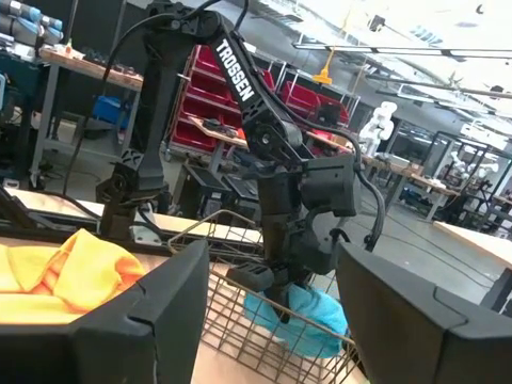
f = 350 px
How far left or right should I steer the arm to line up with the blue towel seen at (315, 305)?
Estimate: 8.9 cm right.
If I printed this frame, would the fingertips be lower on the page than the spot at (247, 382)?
No.
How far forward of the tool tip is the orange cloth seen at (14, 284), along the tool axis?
25.4 cm.
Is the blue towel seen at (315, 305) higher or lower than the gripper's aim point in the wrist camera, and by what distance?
24.3 cm down relative to the gripper axis.
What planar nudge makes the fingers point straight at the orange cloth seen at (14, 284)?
Just 28.4 cm left and 19.4 cm down.
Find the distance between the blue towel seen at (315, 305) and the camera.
Approximately 45.5 cm.
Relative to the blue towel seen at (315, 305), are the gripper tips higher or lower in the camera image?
The gripper tips are higher in the camera image.
